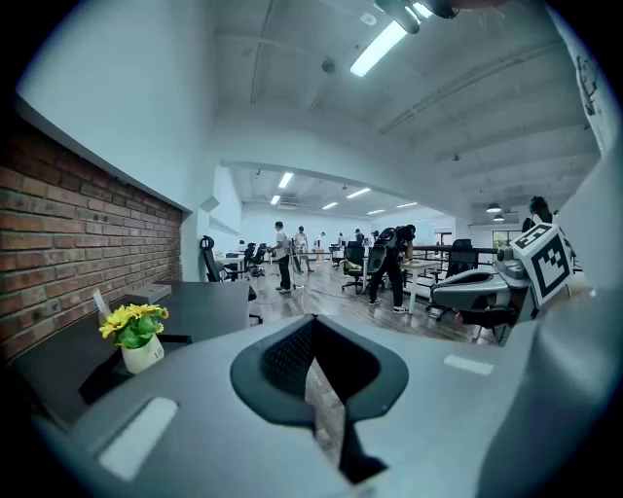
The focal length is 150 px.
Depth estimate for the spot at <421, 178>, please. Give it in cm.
About 283cm.
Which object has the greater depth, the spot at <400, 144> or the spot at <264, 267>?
The spot at <264, 267>.
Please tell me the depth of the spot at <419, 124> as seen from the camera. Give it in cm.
About 204cm.
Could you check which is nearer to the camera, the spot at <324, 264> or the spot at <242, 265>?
The spot at <242, 265>.
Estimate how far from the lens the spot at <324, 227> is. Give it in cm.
About 476cm.
